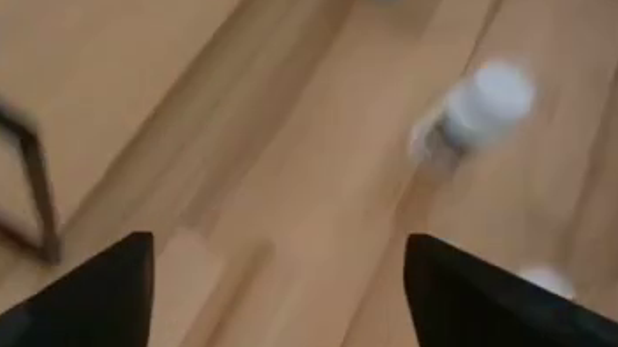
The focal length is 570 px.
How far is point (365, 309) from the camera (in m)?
0.397
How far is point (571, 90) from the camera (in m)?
0.533
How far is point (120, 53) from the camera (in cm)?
38.3
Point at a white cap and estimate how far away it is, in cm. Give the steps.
Position in the image: (493, 95)
Edges: (451, 135), (524, 74)
Size in pixels = √((524 - 451)² + (135 - 74)²) = 95 px
Real size ≈ 6.3 cm
Depth = focal length · real size / size in pixels = 570 · 6.3 / 95 = 37.8 cm
